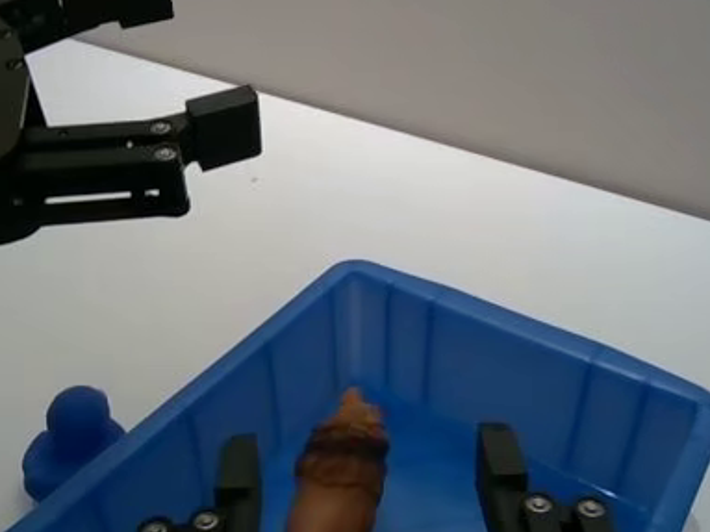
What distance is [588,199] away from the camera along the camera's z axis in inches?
20.88

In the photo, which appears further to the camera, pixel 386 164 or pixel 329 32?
pixel 329 32

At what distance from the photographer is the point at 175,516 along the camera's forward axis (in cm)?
28.4

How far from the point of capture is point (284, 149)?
0.596m

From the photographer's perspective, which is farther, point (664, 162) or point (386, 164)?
point (386, 164)

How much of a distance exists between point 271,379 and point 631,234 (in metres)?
0.295

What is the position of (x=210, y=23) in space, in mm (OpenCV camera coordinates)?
(-138, -232, 696)

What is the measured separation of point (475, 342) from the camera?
1.060 ft

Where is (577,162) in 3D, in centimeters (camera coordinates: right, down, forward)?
(16.8, -7.9, 55.3)

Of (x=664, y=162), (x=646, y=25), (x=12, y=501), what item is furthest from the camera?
(x=664, y=162)

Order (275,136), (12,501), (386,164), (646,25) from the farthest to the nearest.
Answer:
(275,136)
(386,164)
(646,25)
(12,501)

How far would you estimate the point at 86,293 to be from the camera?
1.451 feet

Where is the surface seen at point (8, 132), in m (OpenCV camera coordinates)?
(-0.081, -0.031, 0.170)

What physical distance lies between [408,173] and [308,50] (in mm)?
169

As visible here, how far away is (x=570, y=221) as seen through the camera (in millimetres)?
508

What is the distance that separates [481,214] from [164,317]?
229 millimetres

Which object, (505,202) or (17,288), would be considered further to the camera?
(505,202)

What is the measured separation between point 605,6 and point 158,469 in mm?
409

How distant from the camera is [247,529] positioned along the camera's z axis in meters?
0.146

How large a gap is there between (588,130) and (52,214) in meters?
0.444

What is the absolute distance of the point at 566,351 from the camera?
299mm

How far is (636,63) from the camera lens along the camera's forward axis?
0.494 m

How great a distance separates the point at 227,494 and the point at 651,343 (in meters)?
0.318
